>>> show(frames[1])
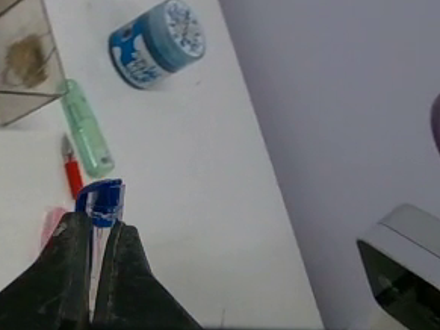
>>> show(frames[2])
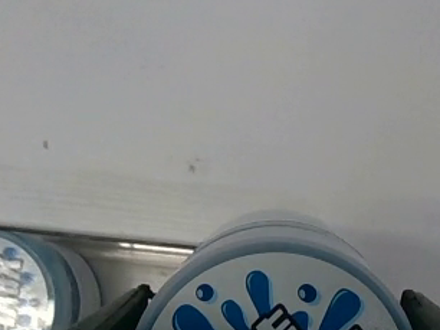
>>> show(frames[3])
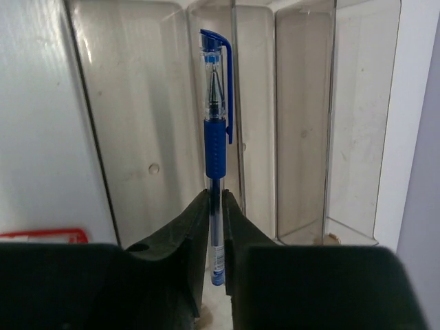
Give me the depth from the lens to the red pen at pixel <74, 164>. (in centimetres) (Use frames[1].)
46.1 cm
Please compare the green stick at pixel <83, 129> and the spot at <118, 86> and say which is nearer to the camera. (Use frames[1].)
the green stick at pixel <83, 129>
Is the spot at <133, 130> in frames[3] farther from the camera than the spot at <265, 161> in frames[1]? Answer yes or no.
no
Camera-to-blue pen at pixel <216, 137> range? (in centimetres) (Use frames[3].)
12.7 cm
